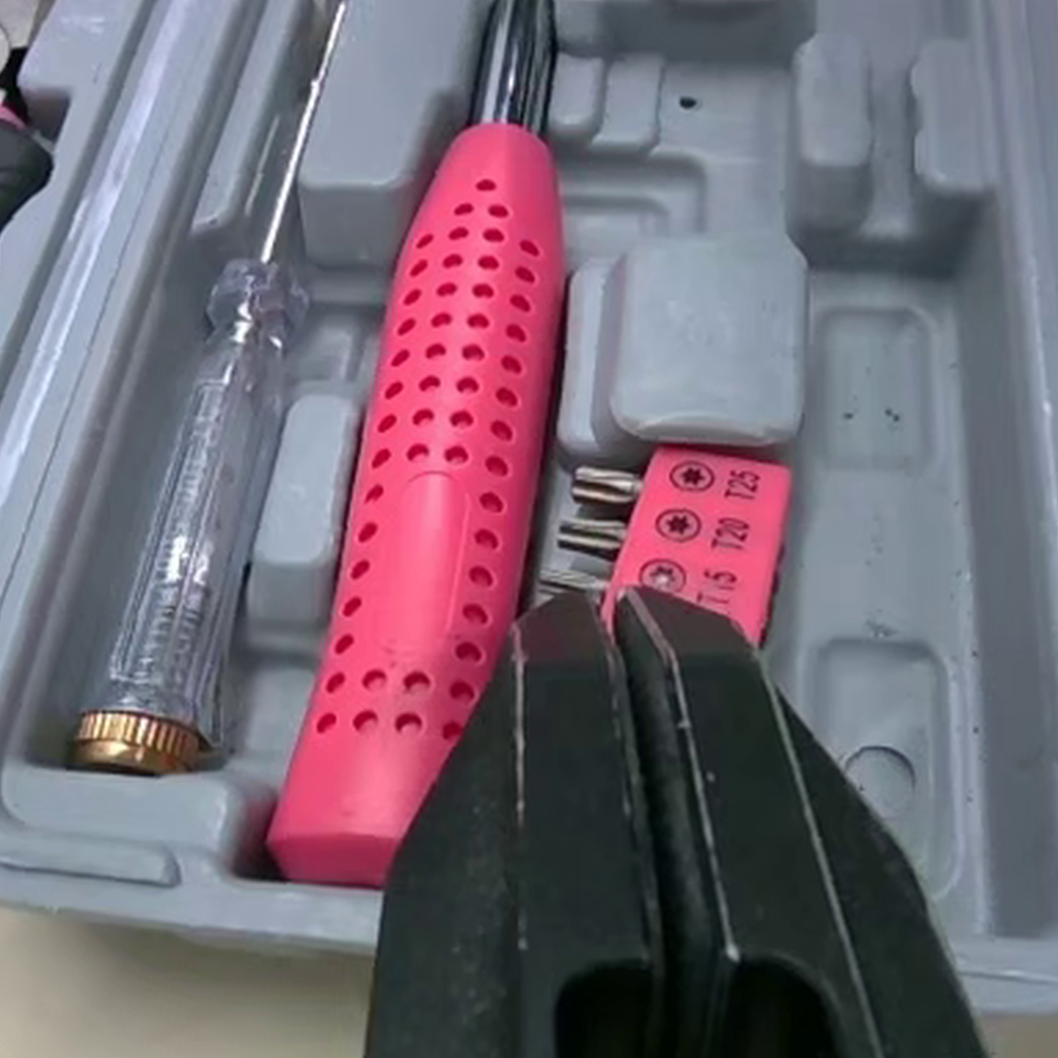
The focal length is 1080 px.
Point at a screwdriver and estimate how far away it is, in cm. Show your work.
Pixel: (436, 535)
Edge pixels: (364, 425), (538, 465)
Span in pixels = √((538 - 364)² + (465 - 425)²) = 179 px
Physical span ≈ 2.1 cm
Distance = focal length · physical span / span in pixels = 1080 · 2.1 / 179 = 12.7 cm
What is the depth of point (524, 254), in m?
0.134
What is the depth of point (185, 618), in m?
0.122
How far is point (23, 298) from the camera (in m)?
0.135
